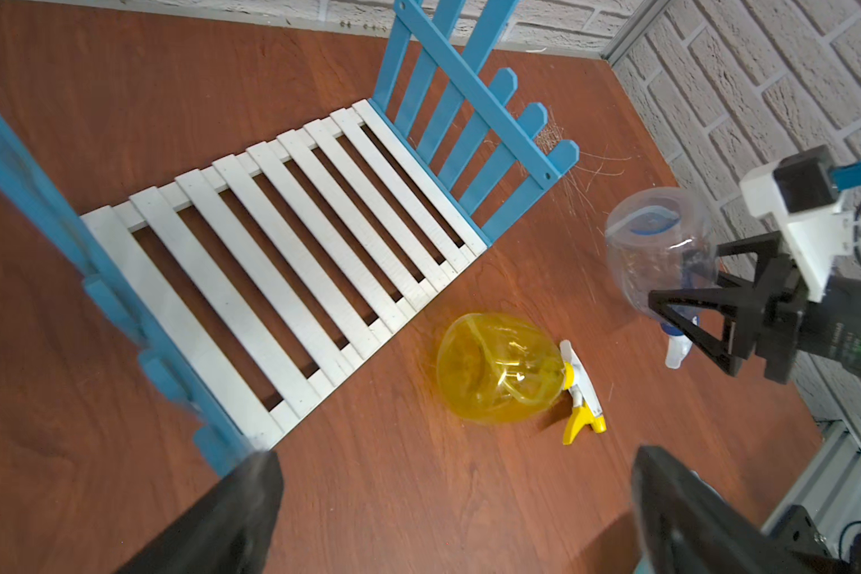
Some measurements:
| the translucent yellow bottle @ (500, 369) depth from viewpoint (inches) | 11.8 |
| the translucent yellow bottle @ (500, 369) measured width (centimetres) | 11.2 |
